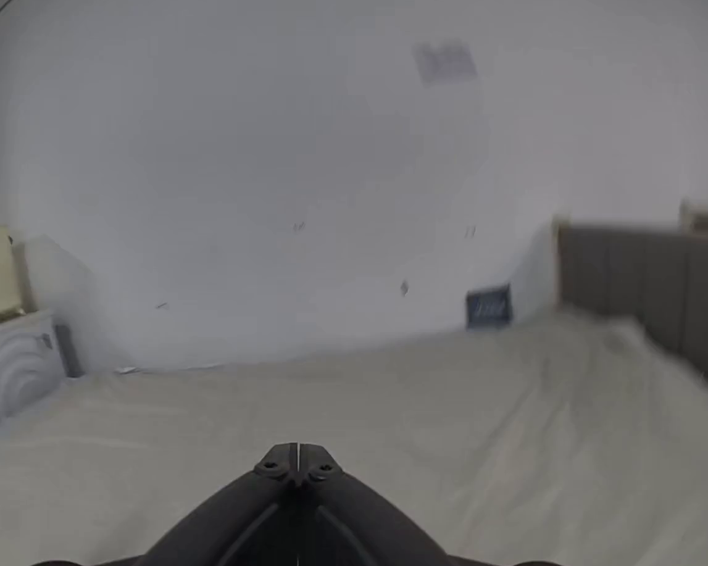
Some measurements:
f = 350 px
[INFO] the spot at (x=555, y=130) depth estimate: 118.2 cm.
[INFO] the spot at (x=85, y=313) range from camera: 133.8 cm.
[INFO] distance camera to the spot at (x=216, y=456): 63.3 cm.
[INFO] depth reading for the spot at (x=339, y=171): 123.5 cm.
